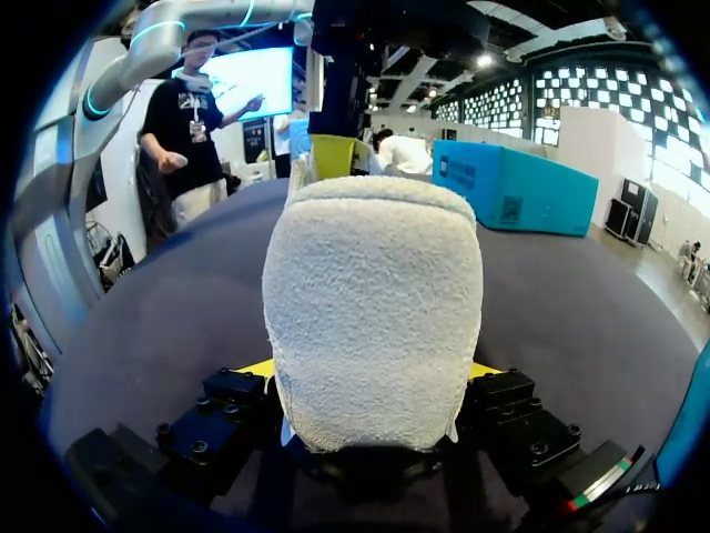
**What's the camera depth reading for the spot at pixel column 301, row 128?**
245.2 centimetres.

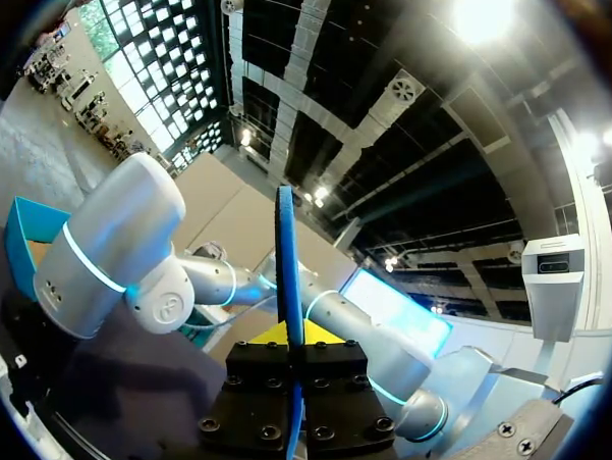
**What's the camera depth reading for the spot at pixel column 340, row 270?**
214.9 centimetres.

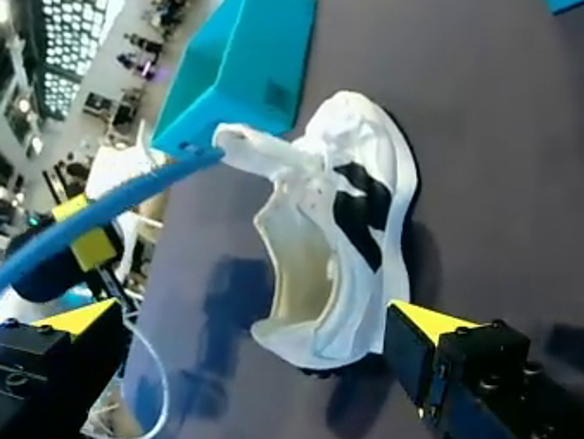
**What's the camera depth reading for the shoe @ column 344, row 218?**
28.7 centimetres.

